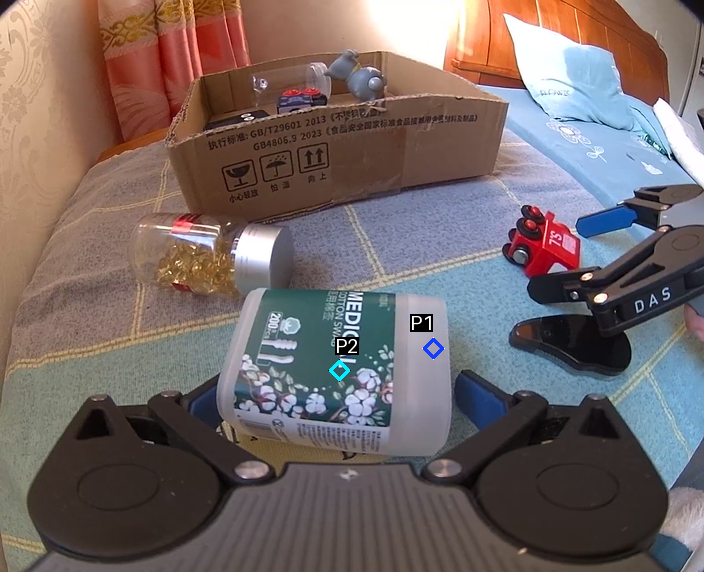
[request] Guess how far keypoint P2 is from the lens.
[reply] 11.0 cm
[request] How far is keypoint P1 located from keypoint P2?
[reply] 3.5 cm
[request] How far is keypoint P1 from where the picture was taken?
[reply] 11.5 cm
